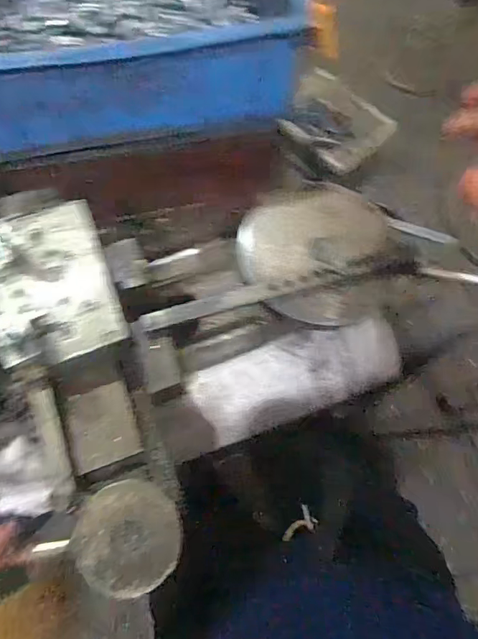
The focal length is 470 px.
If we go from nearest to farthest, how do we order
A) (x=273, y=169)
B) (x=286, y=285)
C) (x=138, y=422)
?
(x=138, y=422) < (x=286, y=285) < (x=273, y=169)

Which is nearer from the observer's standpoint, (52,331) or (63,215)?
(52,331)

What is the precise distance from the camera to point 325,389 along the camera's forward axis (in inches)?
26.30

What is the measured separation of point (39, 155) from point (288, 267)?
0.330m

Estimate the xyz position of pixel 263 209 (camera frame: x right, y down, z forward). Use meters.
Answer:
(0.030, -0.138, 0.603)

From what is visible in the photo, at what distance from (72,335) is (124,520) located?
192 mm

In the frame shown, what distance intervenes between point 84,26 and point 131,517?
0.576 m

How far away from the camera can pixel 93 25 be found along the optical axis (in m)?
0.594

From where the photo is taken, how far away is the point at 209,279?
0.609 m

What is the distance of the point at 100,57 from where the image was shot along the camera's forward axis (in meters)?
0.558

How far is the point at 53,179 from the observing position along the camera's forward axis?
0.592 meters

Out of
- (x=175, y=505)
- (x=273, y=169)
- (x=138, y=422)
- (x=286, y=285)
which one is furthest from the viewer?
(x=273, y=169)

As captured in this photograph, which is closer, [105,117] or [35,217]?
[35,217]

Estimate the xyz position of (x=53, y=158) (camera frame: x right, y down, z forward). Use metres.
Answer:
(-0.227, -0.197, 0.585)

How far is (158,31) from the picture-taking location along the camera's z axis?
0.605m

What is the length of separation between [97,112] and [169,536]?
490 millimetres

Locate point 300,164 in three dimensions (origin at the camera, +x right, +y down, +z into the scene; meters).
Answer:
(0.102, -0.258, 0.799)

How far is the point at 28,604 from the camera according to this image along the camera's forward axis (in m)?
0.402

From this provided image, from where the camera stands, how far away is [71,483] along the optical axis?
1.488ft

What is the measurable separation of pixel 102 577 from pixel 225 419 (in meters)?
0.267

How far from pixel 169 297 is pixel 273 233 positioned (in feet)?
0.499

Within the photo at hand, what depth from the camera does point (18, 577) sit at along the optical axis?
411 mm

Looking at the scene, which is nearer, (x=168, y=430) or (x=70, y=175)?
(x=168, y=430)
